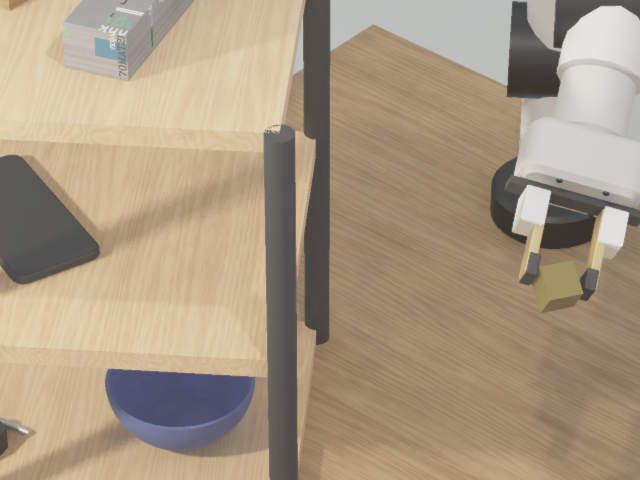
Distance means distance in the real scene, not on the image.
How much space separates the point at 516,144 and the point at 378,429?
417 millimetres

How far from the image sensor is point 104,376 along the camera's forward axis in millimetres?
2004

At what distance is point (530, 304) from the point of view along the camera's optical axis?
6.898 feet

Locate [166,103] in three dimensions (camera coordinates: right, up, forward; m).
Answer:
(-0.101, 0.090, 1.631)

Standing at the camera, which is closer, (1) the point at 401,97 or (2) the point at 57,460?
(2) the point at 57,460

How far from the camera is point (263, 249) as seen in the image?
1.82m

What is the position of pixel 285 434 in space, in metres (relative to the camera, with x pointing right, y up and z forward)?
(-0.024, -0.138, 1.749)

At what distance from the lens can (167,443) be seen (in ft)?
6.22

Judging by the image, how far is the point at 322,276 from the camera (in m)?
2.02

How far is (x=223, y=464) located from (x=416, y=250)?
0.33 m

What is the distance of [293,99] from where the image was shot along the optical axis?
7.706 ft

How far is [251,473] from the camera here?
1.91 metres

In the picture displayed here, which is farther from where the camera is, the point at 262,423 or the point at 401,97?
the point at 401,97

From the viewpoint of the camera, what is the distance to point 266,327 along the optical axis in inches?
68.90

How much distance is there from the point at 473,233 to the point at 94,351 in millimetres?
545

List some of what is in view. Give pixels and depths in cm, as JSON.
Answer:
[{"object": "block", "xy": [557, 286], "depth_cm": 170.2}, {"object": "phone", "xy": [37, 227], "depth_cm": 182.9}]

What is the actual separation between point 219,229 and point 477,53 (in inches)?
70.54
